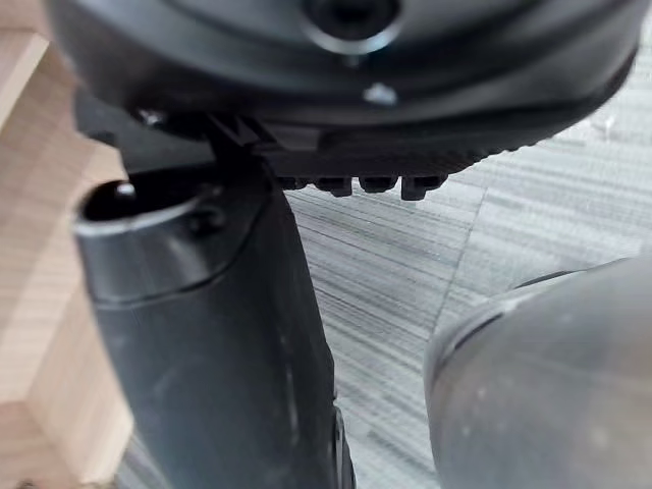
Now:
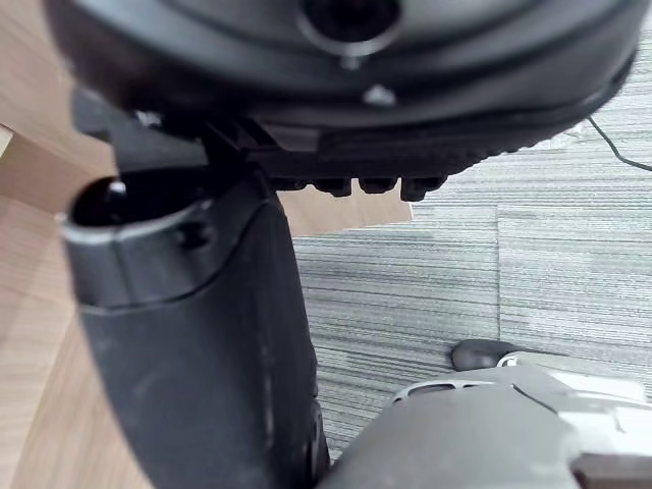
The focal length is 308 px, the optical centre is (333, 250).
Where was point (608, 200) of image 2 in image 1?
[606, 208]
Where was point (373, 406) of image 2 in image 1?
hidden
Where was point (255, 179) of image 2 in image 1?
on the gripper
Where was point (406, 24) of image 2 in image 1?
on the gripper
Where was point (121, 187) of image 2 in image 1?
on the gripper
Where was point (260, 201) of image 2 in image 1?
on the gripper
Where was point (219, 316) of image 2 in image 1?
on the gripper
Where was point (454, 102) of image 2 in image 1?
on the gripper
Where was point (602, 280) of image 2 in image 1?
hidden
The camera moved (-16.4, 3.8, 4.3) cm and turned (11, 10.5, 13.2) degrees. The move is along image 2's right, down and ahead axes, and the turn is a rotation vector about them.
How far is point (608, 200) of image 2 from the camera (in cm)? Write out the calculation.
Match in image 1: (606, 208)
Lens distortion: small
Corrected for the turn = (606, 208) rotated by (-11, -10.5, -13.2) degrees = (507, 222)
Disparity in x = 507 - 608 = -101 px
Pixels from centre = 507 - 333 = 174 px
Depth = (focal length · move right - pixels from centre · move ahead) / disparity = (308 · (-16.4) - 174 · 4.3) / (-101) = (-5051.2 - 748.2) / (-101) = -5799.4 / (-101) = 57.4 cm
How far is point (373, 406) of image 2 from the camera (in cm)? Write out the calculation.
Match in image 1: hidden, so can't triangulate
Depth ≈ 59.9 cm
